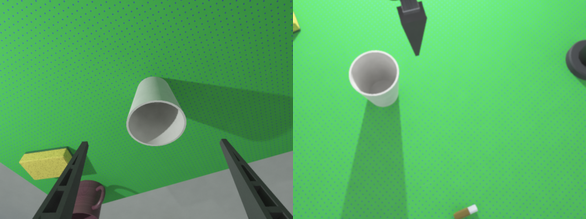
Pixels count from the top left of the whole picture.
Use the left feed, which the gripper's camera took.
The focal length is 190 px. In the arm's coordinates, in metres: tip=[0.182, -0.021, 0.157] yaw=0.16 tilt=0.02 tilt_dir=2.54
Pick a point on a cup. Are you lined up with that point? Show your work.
Cup: at (155, 115)
Going straight down, the gripper lands at: (148, 53)
Gap right in the picture ≈ 0.013 m
Gap up in the picture ≈ -0.104 m
Picture right, in the arm's axes = (cos(yaw), sin(yaw)) = (cos(0.16), sin(0.16)) = (0.987, 0.159)
Picture up, in the arm's axes = (-sin(yaw), cos(yaw)) = (-0.159, 0.987)
Move = gap right × picture right + gap up × picture up = 0.013 × (0.987, 0.159) + (-0.104) × (-0.159, 0.987) = (0.029, -0.101) m
Target = tip + move = (0.182, -0.021) + (0.029, -0.101) = (0.211, -0.122) m
Length of the move = √(0.029² + (-0.101)²) = 0.105 m
Lined up (within 0.02 m)? 0.105 ≥ 0.02, so no
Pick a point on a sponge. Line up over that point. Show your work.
Sponge: at (46, 161)
Going straight down, the gripper lands at: (148, 53)
Gap right in the picture ≈ -0.225 m
Gap up in the picture ≈ -0.236 m
Picture right, in the arm's axes = (cos(yaw), sin(yaw)) = (cos(0.16), sin(0.16)) = (0.987, 0.159)
Picture up, in the arm's axes = (-sin(yaw), cos(yaw)) = (-0.159, 0.987)
Move = gap right × picture right + gap up × picture up = -0.225 × (0.987, 0.159) + (-0.236) × (-0.159, 0.987) = (-0.185, -0.269) m
Target = tip + move = (0.182, -0.021) + (-0.185, -0.269) = (-0.003, -0.290) m
Length of the move = √((-0.185)² + (-0.269)²) = 0.326 m
Lined up already (within 0.02 m)? 0.326 ≥ 0.02, so no
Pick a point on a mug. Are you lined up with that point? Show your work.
Mug: at (89, 200)
Going straight down, the gripper lands at: (148, 53)
Gap right in the picture ≈ -0.146 m
Gap up in the picture ≈ -0.354 m
Picture right, in the arm's axes = (cos(yaw), sin(yaw)) = (cos(0.16), sin(0.16)) = (0.987, 0.159)
Picture up, in the arm's axes = (-sin(yaw), cos(yaw)) = (-0.159, 0.987)
Move = gap right × picture right + gap up × picture up = -0.146 × (0.987, 0.159) + (-0.354) × (-0.159, 0.987) = (-0.088, -0.373) m
Target = tip + move = (0.182, -0.021) + (-0.088, -0.373) = (0.094, -0.394) m
Length of the move = √((-0.088)² + (-0.373)²) = 0.383 m
Lined up (within 0.02 m)? 0.383 ≥ 0.02, so no
